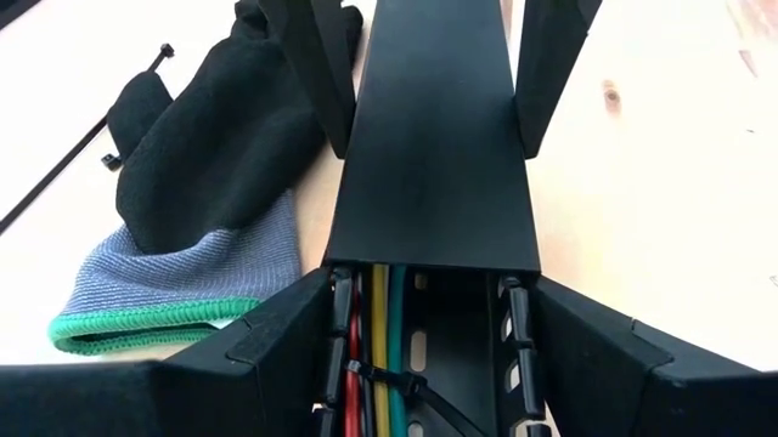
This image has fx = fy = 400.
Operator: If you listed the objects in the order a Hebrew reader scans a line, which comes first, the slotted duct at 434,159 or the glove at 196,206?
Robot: the slotted duct
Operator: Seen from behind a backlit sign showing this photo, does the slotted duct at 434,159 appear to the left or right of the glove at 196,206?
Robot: left
